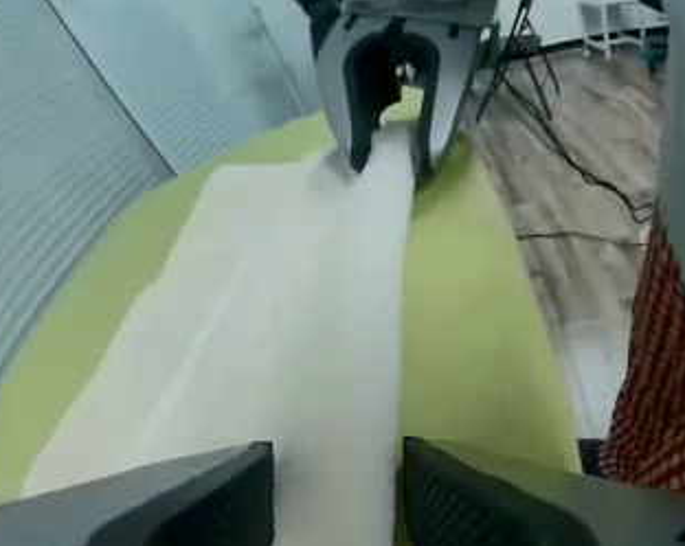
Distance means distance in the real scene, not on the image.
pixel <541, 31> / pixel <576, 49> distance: 37 cm
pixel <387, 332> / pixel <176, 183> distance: 55 cm
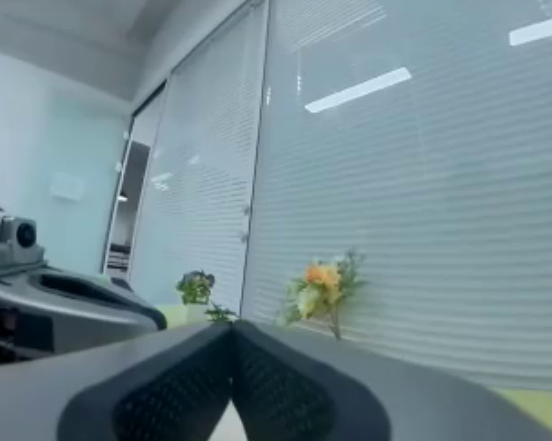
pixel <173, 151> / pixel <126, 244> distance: 146 cm
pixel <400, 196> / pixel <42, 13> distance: 357 cm
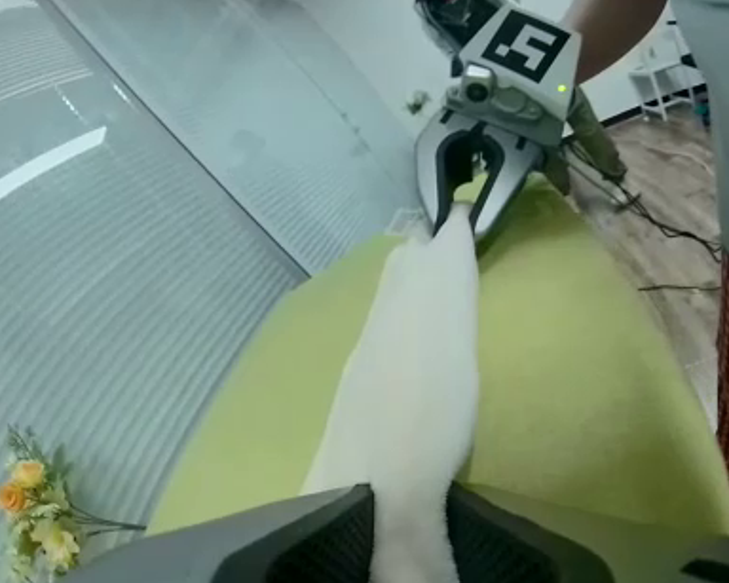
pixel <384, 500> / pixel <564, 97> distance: 28 cm
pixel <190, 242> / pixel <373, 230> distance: 79 cm
